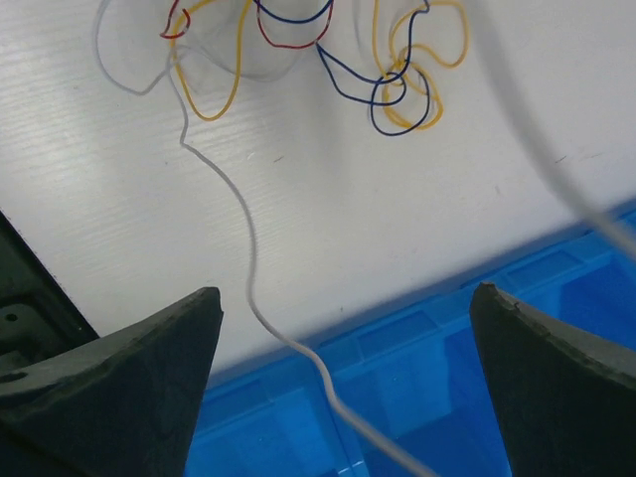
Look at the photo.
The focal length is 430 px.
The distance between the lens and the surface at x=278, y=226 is 0.328 m.
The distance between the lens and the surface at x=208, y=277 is 0.333 m.
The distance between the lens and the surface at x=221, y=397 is 0.360 m.
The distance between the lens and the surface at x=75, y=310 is 0.315 m.
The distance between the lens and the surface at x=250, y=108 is 0.279 m.
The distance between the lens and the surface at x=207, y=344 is 0.137 m.
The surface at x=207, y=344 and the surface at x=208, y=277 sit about 0.202 m from each other.
